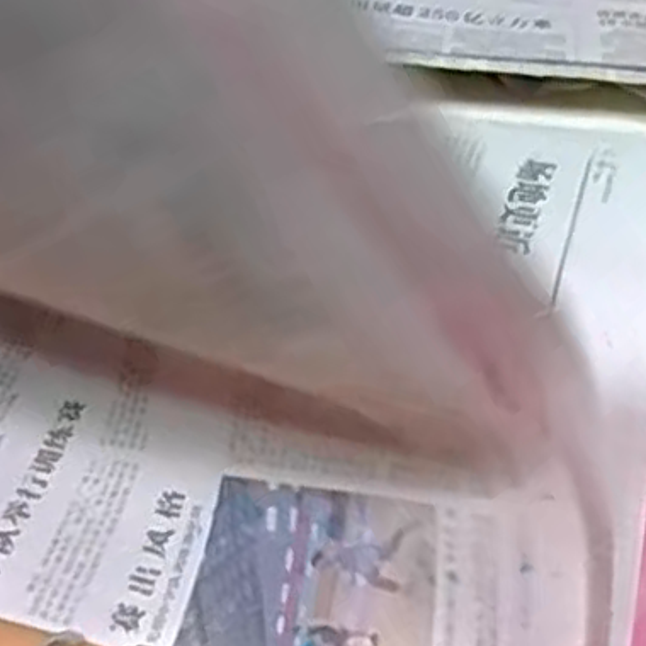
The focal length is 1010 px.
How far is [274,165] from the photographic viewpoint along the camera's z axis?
206 millimetres

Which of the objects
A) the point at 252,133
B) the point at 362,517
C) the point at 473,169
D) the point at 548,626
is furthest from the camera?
the point at 473,169

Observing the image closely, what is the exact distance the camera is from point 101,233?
0.221 meters

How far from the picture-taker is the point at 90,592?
31.0 centimetres

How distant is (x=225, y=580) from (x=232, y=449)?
0.125 ft

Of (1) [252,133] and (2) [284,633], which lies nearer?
(1) [252,133]

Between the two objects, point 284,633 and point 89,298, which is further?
point 284,633

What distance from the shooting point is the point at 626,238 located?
1.167ft

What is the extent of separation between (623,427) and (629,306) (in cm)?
4.9

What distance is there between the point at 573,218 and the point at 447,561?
0.506 ft

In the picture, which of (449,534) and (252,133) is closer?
(252,133)

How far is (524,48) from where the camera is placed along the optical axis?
45.8 cm

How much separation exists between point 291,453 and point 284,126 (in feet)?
0.418

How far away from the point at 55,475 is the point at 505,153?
211 millimetres

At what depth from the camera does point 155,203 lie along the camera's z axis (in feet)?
0.699

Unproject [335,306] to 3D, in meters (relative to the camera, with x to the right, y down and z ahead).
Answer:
(0.003, -0.004, 0.222)

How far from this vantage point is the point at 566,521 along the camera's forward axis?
0.788ft

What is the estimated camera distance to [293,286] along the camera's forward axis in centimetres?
21.7

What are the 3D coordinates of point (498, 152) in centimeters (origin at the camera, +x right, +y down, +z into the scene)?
(7.1, -6.9, 40.5)

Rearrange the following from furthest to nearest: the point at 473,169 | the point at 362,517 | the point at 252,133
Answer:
the point at 473,169 → the point at 362,517 → the point at 252,133

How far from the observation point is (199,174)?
0.687 ft

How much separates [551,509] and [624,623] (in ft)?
0.195

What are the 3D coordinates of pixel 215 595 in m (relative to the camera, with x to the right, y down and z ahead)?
(-0.031, 0.079, 0.300)
